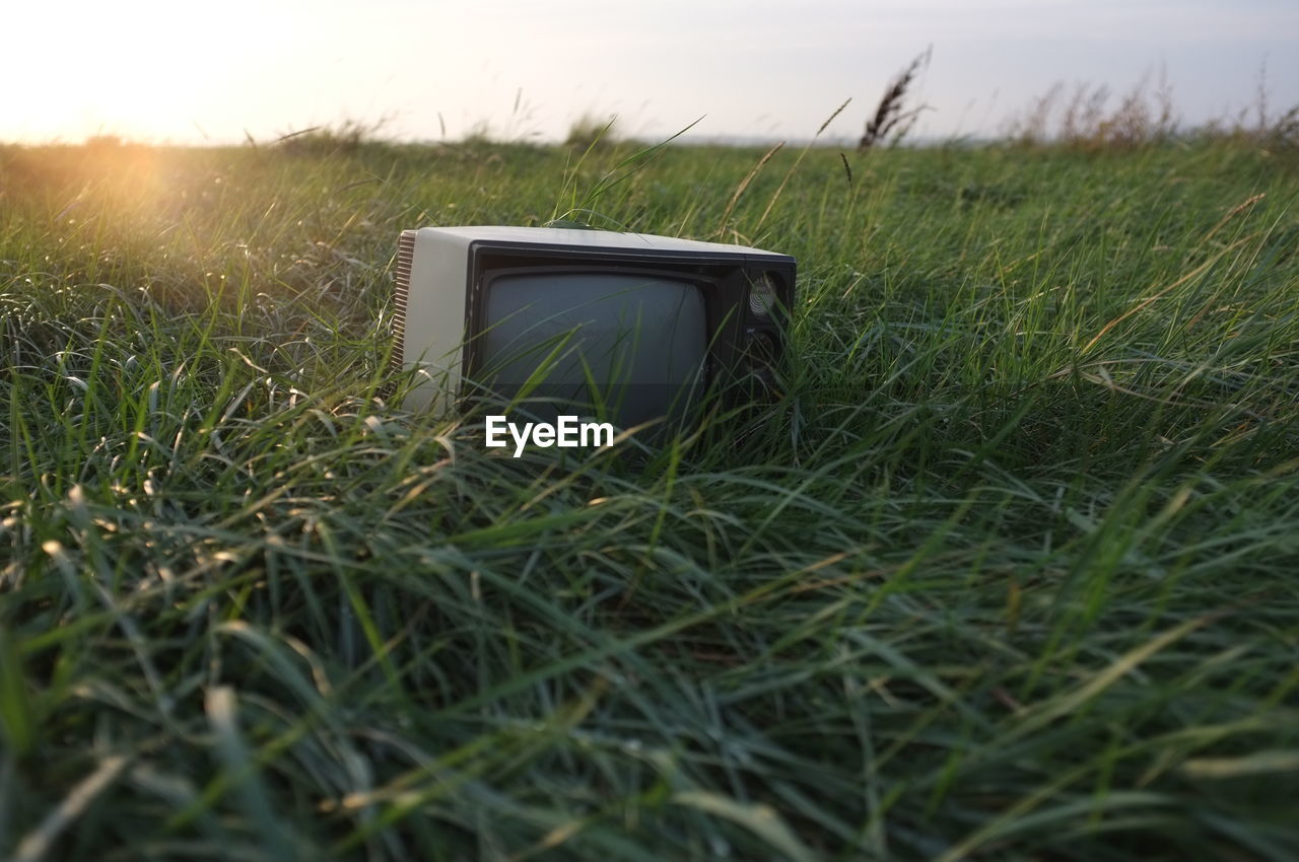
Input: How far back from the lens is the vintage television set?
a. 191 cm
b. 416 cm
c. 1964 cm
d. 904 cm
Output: a
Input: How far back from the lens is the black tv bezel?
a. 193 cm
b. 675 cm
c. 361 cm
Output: a
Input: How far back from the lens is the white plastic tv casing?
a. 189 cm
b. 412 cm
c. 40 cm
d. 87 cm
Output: a
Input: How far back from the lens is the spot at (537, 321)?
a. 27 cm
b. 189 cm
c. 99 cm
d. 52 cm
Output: b
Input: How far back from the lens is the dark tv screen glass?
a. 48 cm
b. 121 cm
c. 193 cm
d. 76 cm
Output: c
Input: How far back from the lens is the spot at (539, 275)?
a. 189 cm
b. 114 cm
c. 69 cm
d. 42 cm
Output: a
